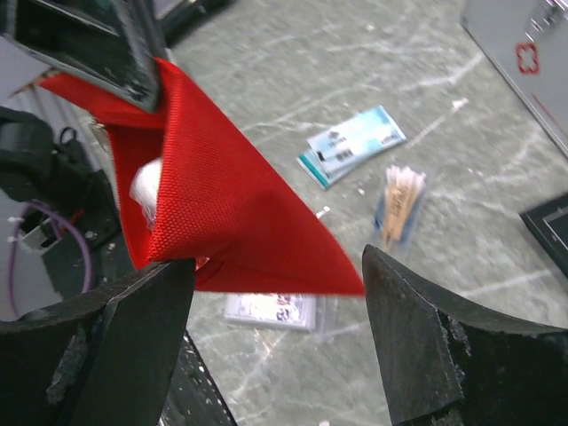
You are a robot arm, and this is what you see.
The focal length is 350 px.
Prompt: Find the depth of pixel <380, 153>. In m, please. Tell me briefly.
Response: The camera is separated from pixel <380, 153> by 0.419 m.

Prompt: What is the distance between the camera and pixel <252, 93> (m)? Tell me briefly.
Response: Pixel <252, 93> sits 0.501 m from the camera.

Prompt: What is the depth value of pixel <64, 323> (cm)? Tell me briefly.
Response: The z-distance from the camera to pixel <64, 323> is 6.8 cm.

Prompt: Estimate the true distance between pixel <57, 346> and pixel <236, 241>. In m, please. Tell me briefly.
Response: Going straight from pixel <57, 346> to pixel <236, 241> covers 0.073 m.

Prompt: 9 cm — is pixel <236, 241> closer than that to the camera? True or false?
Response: false

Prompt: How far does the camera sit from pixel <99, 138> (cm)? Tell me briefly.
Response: Looking through the camera, pixel <99, 138> is about 53.8 cm away.

